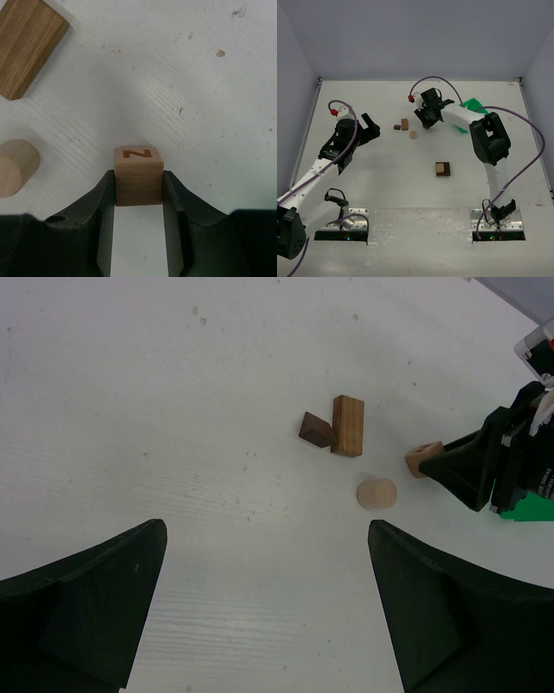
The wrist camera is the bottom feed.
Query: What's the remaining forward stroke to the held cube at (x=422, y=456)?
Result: Close to 0.193 m.
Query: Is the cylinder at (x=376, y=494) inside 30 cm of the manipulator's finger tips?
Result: Yes
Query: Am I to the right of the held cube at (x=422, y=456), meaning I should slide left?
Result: No
